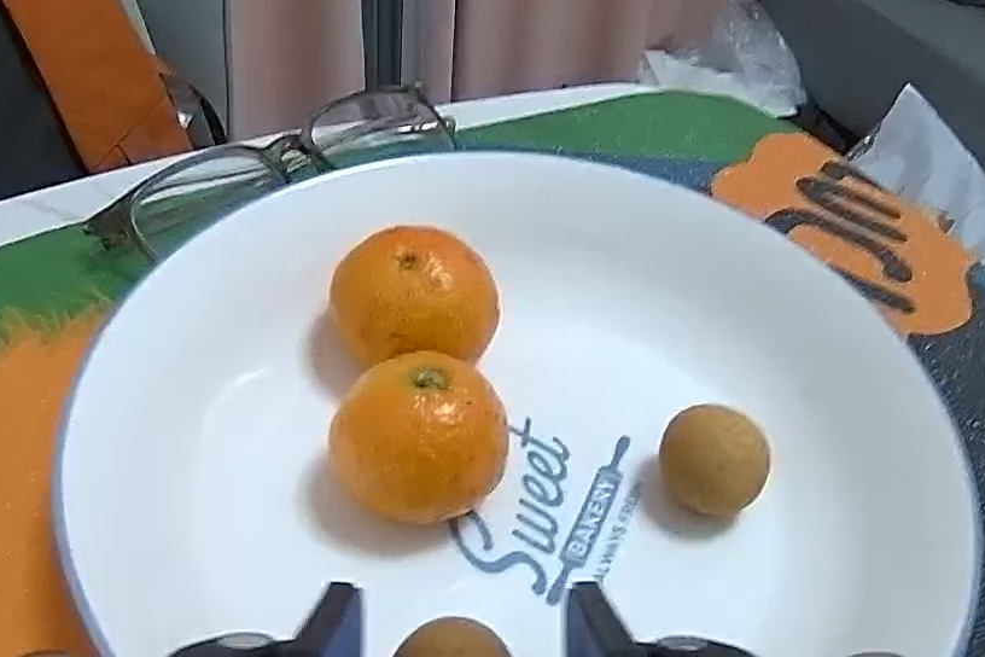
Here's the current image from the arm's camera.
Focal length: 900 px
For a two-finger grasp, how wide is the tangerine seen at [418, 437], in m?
0.039

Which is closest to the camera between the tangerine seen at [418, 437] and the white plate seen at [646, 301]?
tangerine

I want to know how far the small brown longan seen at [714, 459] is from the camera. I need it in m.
0.203

